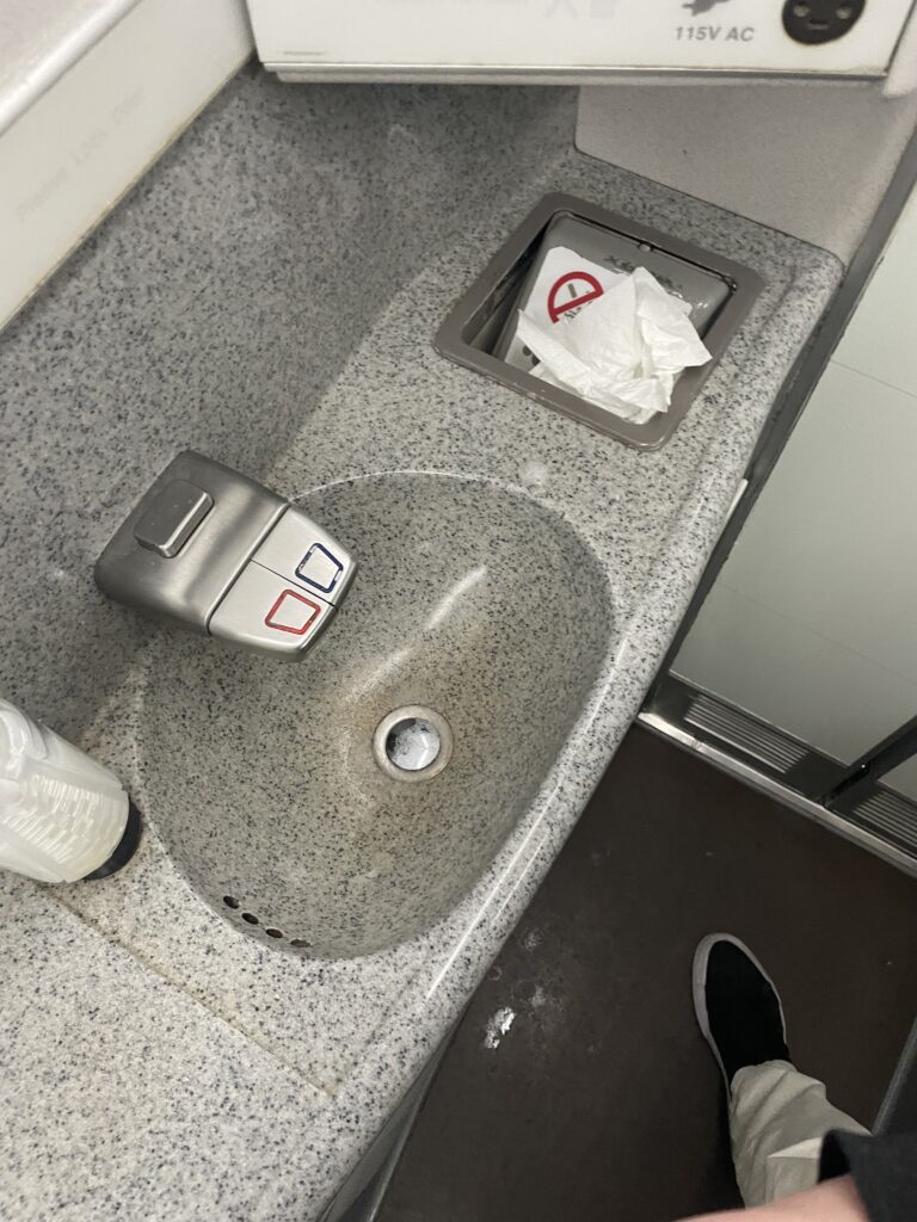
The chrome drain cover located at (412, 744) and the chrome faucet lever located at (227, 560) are 18cm apart.
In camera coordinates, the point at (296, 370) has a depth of 77cm.
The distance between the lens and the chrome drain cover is 79cm.
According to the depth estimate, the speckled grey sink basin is 78cm from the camera.
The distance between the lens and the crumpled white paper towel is 79cm.
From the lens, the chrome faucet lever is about 69cm away.
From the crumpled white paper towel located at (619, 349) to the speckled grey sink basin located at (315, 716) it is 31cm.
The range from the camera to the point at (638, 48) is 62cm.
